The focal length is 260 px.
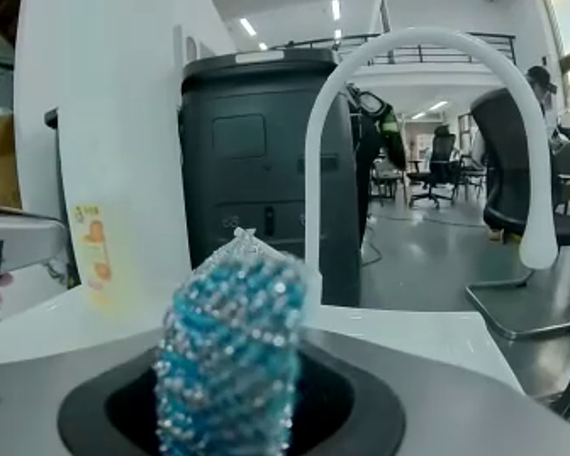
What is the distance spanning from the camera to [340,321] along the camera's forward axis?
0.361 metres

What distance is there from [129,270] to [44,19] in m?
1.548

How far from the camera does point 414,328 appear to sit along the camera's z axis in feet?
1.102

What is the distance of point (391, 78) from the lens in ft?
13.835

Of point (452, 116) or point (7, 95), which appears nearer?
point (7, 95)

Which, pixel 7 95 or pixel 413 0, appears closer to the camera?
pixel 7 95

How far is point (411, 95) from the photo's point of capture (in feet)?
14.467

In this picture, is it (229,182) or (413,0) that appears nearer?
(229,182)

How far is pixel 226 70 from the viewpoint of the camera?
60.4 centimetres

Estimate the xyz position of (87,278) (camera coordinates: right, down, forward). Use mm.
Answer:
(-341, 99, 369)

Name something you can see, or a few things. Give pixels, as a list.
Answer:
- blue mesh scrubber (229,378)

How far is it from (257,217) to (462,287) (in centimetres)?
141.0

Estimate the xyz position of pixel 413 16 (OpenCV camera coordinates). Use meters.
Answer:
(2.695, -3.998, 3.905)

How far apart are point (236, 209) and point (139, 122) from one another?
14.01 inches

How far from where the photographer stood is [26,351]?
0.867 feet

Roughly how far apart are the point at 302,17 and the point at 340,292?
18.480 feet

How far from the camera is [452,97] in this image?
431.9 centimetres

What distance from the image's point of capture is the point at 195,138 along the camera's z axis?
68.4 cm
